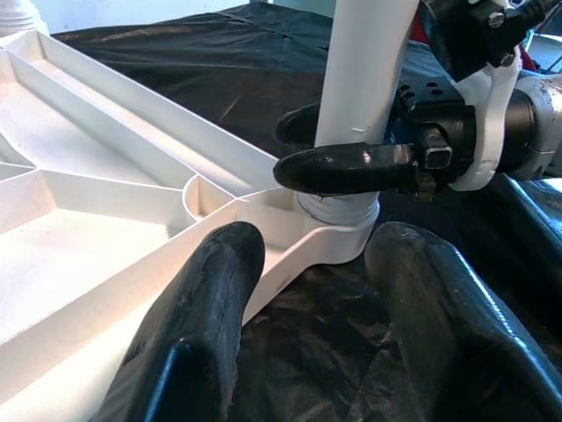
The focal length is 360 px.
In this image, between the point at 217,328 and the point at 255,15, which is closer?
the point at 217,328

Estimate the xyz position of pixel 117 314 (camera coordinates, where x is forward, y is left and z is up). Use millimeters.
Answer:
(163, 77, -48)

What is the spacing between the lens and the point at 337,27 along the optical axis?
16.7 cm

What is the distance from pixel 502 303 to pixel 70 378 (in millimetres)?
160

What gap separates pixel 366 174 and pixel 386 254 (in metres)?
0.094

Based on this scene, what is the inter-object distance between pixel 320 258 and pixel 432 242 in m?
0.146

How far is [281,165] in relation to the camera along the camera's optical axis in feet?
0.624

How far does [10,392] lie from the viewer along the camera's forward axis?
0.447 ft

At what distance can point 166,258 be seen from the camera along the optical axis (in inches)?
6.99

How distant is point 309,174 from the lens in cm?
18.2

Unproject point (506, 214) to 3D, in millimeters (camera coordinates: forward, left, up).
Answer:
(268, -166, -3)

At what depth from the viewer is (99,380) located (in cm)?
14.5

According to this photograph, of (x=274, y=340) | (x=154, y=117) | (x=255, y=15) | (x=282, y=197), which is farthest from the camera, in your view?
(x=255, y=15)

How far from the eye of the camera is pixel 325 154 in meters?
0.181

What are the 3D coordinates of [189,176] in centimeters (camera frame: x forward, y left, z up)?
(24.0, 6.5, 2.3)

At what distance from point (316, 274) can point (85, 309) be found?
0.122m

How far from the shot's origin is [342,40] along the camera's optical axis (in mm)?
167

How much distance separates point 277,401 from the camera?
0.157m

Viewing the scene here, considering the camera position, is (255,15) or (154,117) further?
(255,15)

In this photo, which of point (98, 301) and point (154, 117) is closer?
point (98, 301)

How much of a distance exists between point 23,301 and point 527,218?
1.047 ft

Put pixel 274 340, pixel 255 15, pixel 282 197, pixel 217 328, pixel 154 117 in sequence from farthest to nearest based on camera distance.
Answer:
pixel 255 15 → pixel 154 117 → pixel 282 197 → pixel 274 340 → pixel 217 328

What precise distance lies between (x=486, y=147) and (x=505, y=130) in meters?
0.018
